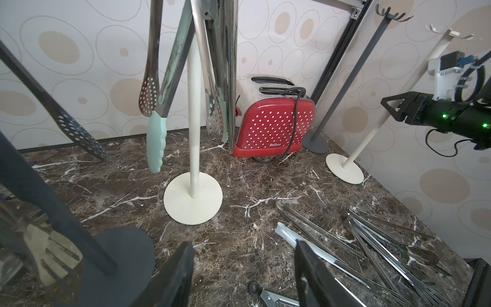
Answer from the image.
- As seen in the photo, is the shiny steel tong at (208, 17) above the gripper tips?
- Yes.
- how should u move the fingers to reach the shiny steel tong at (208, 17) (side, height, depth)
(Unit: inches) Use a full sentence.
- Expressed in the hand's own frame, the displacement to the shiny steel tong at (208, 17) is 1.4 in to the left, 4.9 in up and 5.8 in forward.
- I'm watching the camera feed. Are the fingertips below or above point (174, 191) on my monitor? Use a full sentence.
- The fingertips appear below point (174, 191) in the shot.
